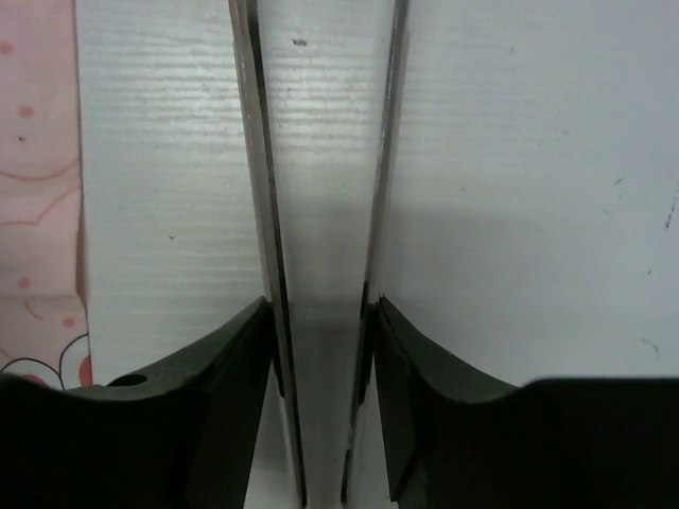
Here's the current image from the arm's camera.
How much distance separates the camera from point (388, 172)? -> Looks like 14.4 centimetres.
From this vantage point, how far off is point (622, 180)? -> Somewhere near 14.9 centimetres.
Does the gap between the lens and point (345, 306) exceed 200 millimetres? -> No.
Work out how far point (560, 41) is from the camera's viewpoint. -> Its depth is about 13.9 centimetres.
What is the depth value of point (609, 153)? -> Looks like 14.7 centimetres.
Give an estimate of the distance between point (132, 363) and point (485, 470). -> Best guess: 14.5 centimetres.
